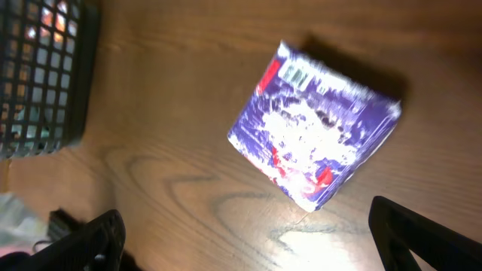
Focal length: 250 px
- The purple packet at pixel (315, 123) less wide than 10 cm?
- No
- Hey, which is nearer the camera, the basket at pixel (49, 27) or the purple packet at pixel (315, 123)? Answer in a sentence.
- Looking at the basket at pixel (49, 27) and the purple packet at pixel (315, 123), the camera sits closer to the purple packet.
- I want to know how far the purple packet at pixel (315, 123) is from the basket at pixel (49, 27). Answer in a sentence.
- A straight line from the purple packet at pixel (315, 123) to the basket at pixel (49, 27) would be 52.7 cm long.
